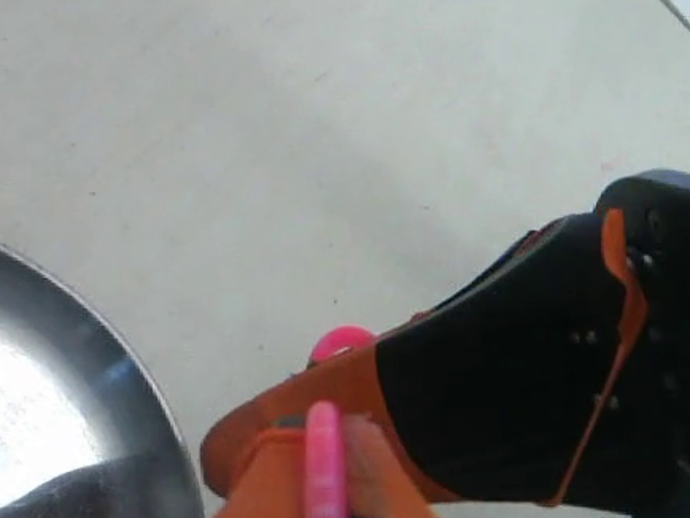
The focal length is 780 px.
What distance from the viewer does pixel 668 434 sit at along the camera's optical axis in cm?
15.2

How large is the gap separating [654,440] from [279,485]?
9.1 cm

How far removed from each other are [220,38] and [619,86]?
1.096ft

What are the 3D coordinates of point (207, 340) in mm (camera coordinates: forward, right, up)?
(336, -59, -35)

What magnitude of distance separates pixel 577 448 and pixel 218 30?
312mm

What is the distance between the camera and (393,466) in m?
0.097

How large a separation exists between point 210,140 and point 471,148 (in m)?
0.176

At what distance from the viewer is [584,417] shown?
156 millimetres

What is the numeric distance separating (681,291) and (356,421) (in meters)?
0.067

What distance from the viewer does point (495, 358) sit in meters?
0.159

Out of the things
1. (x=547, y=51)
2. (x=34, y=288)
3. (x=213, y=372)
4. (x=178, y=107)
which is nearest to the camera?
(x=34, y=288)

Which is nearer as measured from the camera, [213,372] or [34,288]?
[34,288]

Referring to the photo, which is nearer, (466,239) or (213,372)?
(213,372)

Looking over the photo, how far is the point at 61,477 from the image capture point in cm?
28.3

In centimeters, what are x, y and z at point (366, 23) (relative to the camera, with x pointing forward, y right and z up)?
(47.0, 1.3, 14.1)

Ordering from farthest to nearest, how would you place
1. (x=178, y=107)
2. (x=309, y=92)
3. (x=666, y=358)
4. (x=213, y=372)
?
(x=309, y=92) → (x=178, y=107) → (x=213, y=372) → (x=666, y=358)

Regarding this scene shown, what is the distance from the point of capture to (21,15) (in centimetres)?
34.6

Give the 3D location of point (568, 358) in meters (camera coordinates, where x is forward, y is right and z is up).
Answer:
(0.154, 0.043, -0.019)

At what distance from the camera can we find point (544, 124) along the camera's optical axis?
1.735 ft

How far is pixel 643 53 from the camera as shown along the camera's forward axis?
636 millimetres

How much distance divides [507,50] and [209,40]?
0.753 ft

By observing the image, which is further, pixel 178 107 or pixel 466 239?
pixel 466 239

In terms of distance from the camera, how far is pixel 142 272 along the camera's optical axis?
1.086 feet
